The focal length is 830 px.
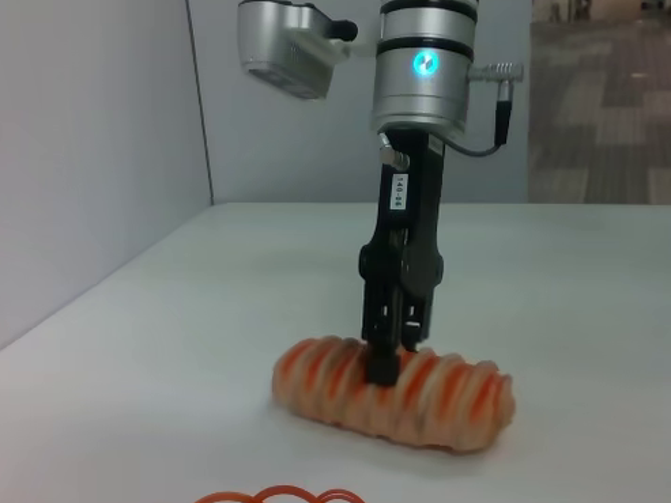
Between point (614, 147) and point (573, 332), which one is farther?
point (614, 147)

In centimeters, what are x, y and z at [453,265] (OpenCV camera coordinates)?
(10.0, 1.2, 70.2)

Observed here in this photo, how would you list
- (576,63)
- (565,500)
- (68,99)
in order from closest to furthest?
(565,500), (68,99), (576,63)

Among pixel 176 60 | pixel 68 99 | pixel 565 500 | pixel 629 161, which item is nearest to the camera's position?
pixel 565 500

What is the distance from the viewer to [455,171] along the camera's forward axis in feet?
2.963

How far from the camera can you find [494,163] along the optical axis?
89.4cm

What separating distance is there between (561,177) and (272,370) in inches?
77.03

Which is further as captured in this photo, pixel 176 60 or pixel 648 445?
pixel 176 60

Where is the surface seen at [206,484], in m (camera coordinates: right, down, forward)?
(-0.068, 0.123, 0.434)

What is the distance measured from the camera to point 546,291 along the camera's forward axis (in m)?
0.634

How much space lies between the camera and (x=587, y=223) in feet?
2.534

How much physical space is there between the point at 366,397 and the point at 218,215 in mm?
482

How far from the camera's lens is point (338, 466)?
0.440 metres

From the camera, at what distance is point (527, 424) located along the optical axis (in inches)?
18.37

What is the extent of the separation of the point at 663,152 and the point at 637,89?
3.102 feet

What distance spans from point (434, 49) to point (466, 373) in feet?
0.550

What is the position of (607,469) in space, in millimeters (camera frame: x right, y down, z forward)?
(136, 110, 423)

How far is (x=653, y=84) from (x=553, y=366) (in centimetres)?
309.3

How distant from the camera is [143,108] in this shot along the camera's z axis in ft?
2.622

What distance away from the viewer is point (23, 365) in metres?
0.588

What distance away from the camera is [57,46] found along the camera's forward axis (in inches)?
26.52

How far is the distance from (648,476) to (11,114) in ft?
1.633

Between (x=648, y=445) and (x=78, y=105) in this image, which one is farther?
(x=78, y=105)
